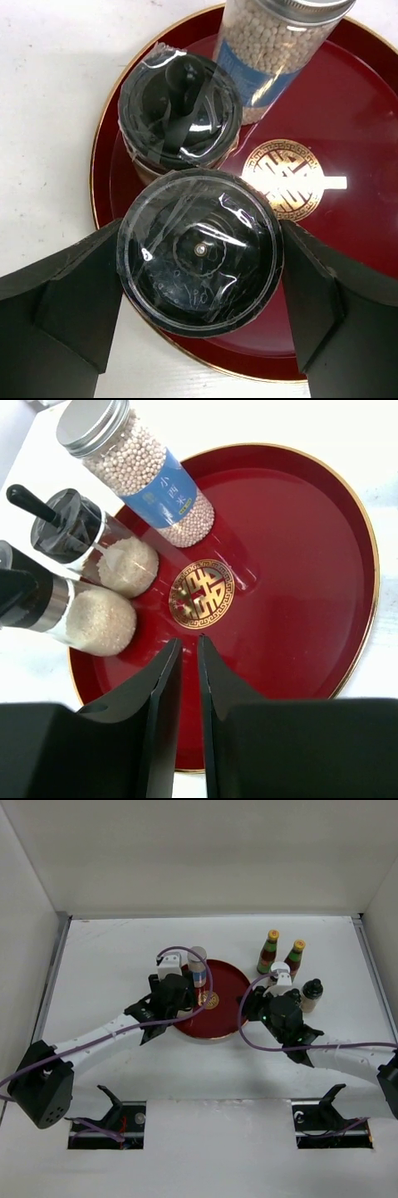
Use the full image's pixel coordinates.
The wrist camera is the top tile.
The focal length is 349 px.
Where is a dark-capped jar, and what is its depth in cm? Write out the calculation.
Pixel: (199, 237)
Opposite edges: (200, 169), (200, 336)
Size in the image = 336 - 169 = 167 px
Actual size: about 6.3 cm
Distance from the camera = focal length * actual size / size in the image = 349 * 6.3 / 167 = 13.2 cm
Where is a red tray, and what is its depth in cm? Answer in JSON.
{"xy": [382, 193], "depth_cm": 30.2}
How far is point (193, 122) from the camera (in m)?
0.171
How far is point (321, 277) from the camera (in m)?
0.085
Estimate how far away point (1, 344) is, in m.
0.063
